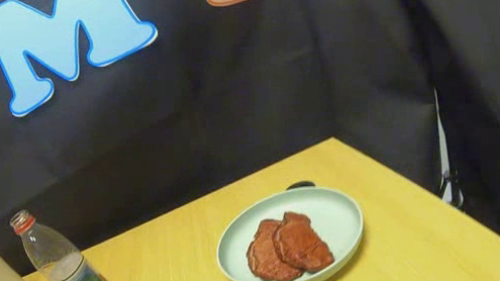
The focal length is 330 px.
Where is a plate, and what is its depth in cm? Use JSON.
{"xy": [325, 203], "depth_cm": 46.2}
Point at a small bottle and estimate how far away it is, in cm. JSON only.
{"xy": [57, 257], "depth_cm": 36.0}
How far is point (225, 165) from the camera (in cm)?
75.5
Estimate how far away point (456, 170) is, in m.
0.681
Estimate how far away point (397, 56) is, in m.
0.600
